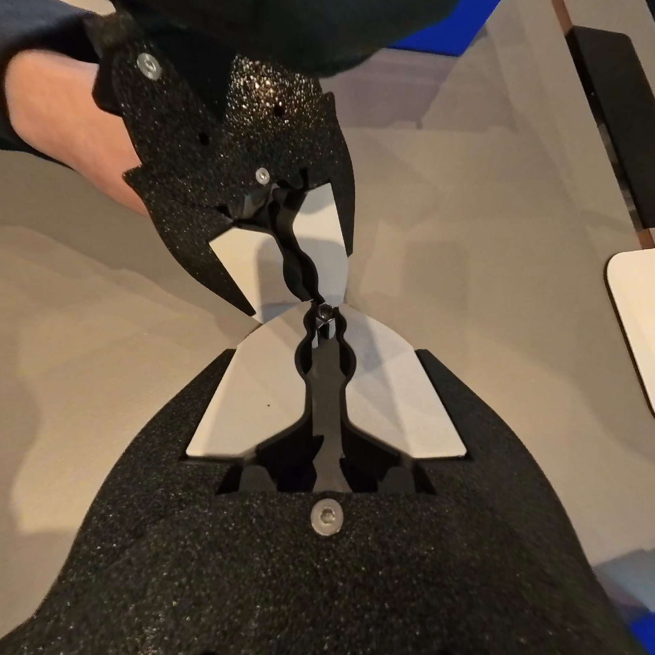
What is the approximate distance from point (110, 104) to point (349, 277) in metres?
0.147

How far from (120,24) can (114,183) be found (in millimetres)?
65

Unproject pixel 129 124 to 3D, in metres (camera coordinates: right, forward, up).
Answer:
(-0.061, 0.085, 0.063)

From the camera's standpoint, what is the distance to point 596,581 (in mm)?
45

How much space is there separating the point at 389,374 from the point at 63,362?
0.592 ft

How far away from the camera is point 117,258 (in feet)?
0.555

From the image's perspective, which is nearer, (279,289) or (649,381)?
(279,289)

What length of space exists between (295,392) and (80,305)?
0.529ft

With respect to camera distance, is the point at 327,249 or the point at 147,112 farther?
the point at 327,249

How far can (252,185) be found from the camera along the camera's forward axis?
110 mm

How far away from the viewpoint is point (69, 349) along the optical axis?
155 millimetres

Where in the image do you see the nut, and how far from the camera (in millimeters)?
(323,319), 143 millimeters

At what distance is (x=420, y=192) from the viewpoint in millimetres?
230

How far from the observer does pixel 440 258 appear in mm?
222

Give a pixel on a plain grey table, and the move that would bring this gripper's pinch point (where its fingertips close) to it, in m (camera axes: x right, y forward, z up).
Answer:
(478, 212), offset (0.132, 0.097, 0.090)

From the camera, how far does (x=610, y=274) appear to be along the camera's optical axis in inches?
10.07

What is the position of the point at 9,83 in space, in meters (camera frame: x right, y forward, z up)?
(-0.132, 0.114, 0.101)

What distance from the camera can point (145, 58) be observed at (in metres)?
0.081

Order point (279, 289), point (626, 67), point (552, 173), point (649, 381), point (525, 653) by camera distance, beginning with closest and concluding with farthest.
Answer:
point (525, 653)
point (279, 289)
point (649, 381)
point (552, 173)
point (626, 67)
